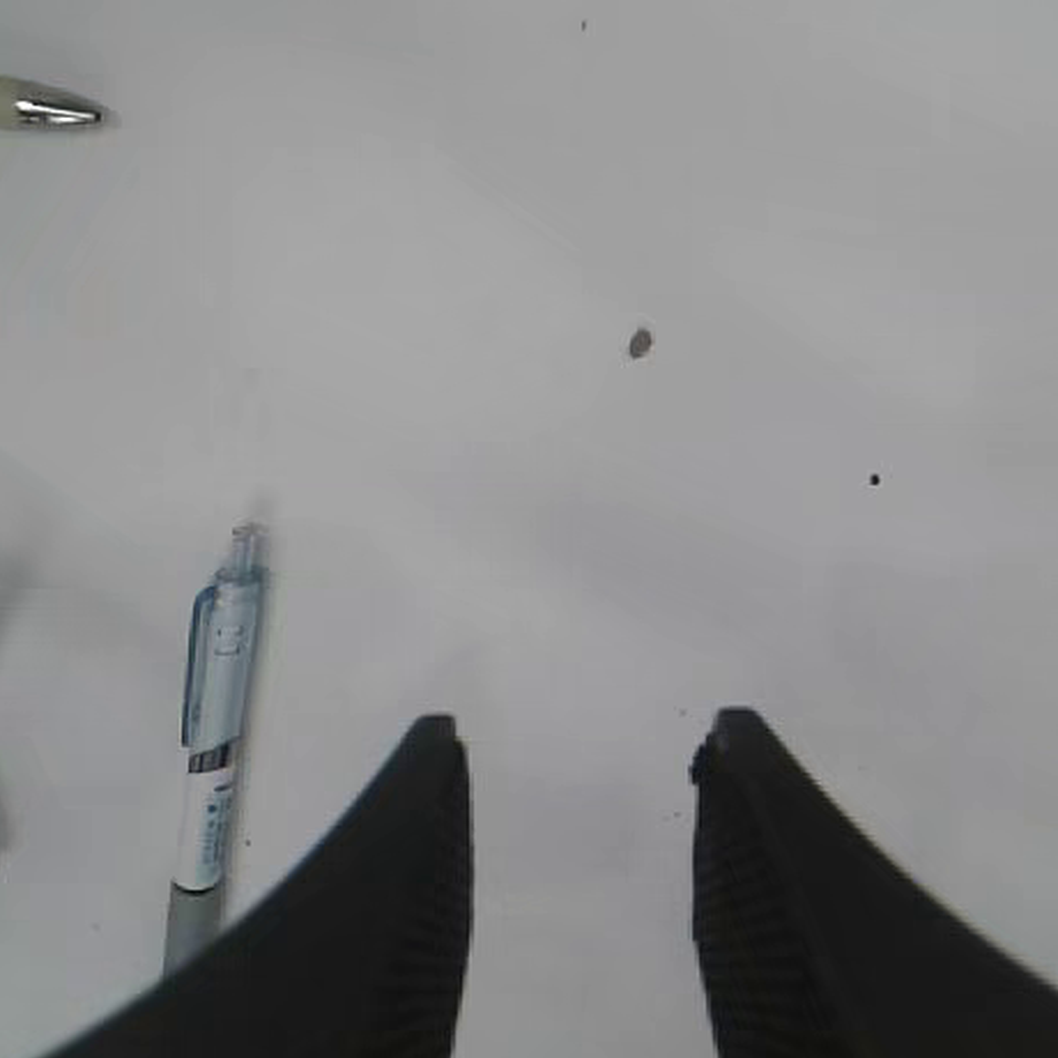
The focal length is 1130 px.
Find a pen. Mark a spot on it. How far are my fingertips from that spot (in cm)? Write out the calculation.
Where the fingertips would meet: pixel (576, 744), depth ≈ 12.1 cm
Pen: pixel (226, 608), depth ≈ 27.5 cm
Ahead = object depth - fingertip depth = 27.5 - 12.1 = 15.4 cm
Right of the fingertips ≈ -8.6 cm
Down from the fingertips ≈ -0.1 cm
Straight-line distance = √(ahead² + right² + down²) = √(15.4² + (-8.6)² + (-0.1)²) = 17.6 cm
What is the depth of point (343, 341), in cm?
26.8
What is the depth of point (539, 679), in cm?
28.1
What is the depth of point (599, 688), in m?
0.28
